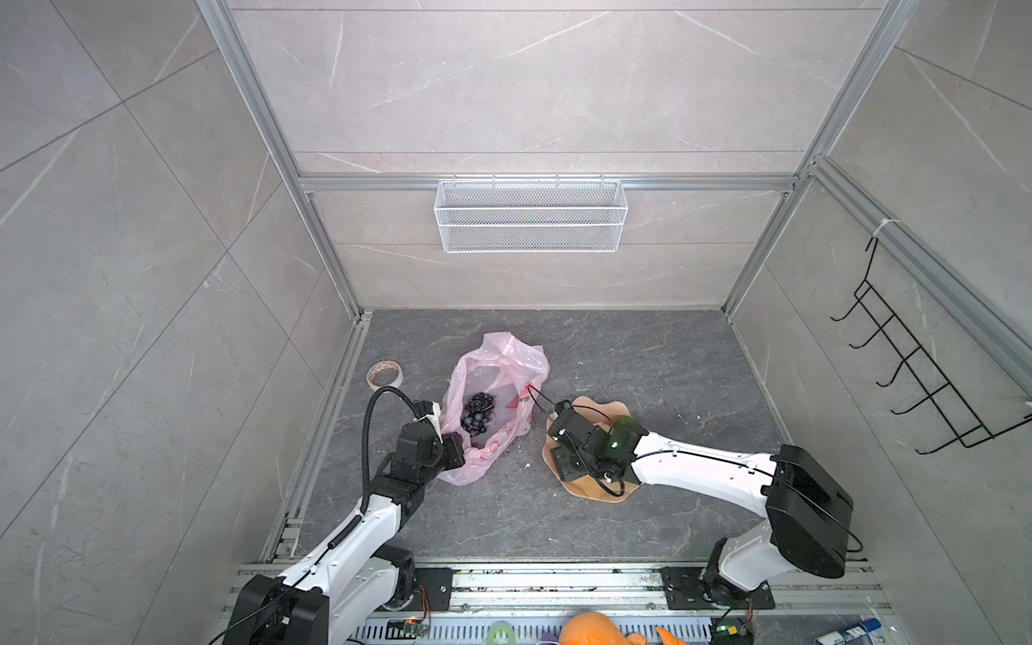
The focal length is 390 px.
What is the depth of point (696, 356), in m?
1.118
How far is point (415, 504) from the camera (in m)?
0.644
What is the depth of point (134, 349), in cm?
56.4
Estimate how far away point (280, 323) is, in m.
0.893
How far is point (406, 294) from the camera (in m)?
1.222
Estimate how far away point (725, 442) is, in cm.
95.5
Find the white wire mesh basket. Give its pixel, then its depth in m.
(472, 221), 0.956 m
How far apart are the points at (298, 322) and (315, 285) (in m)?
0.133
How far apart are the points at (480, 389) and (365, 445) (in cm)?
44.1
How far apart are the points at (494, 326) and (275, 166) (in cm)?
65.8
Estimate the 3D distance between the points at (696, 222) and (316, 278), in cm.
102.7
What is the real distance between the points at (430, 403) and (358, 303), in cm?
60.6
